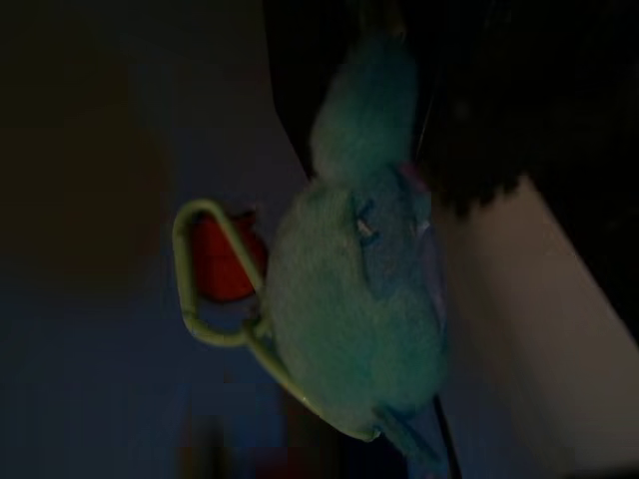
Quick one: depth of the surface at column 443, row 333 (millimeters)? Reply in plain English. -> The depth of the surface at column 443, row 333 is 76 millimeters.
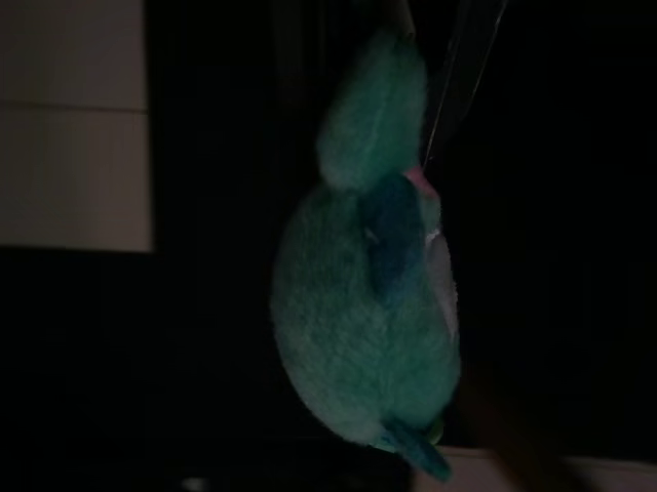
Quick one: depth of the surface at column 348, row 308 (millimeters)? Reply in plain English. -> The depth of the surface at column 348, row 308 is 73 millimeters.
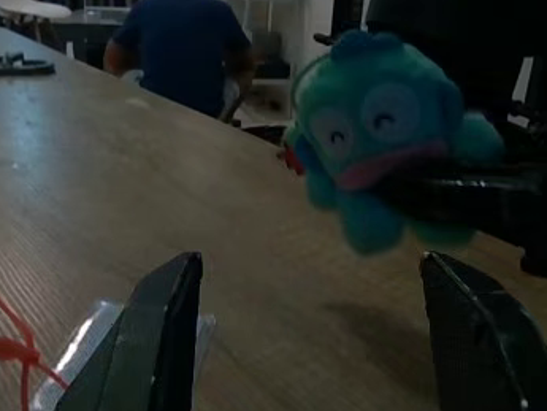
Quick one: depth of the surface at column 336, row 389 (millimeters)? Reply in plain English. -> The depth of the surface at column 336, row 389 is 291 millimeters.
